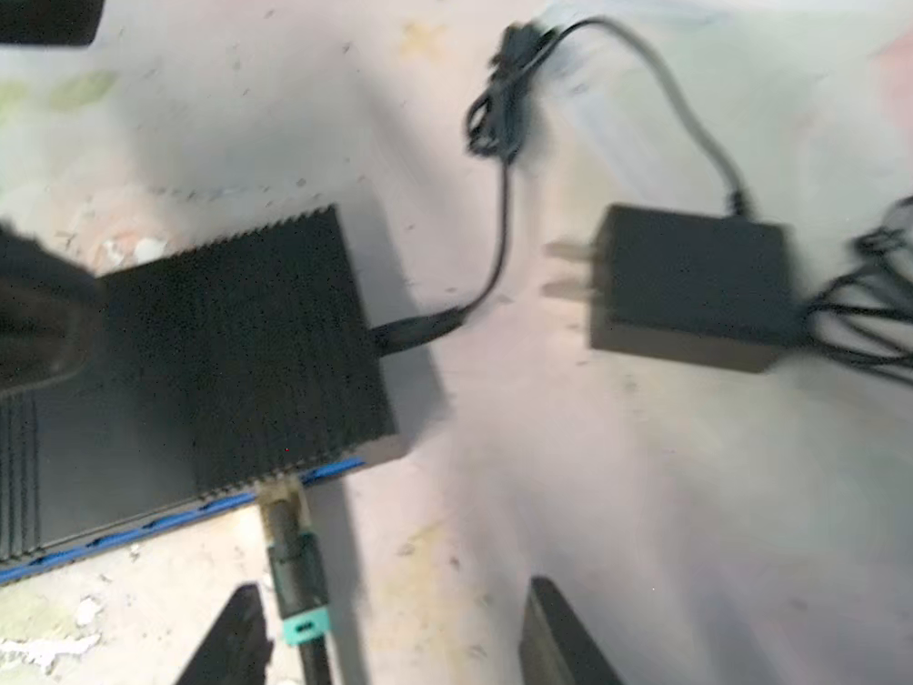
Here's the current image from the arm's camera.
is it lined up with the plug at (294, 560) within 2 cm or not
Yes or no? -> No
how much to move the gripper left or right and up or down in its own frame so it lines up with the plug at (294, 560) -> Left: 2.1 cm; down: 4.0 cm
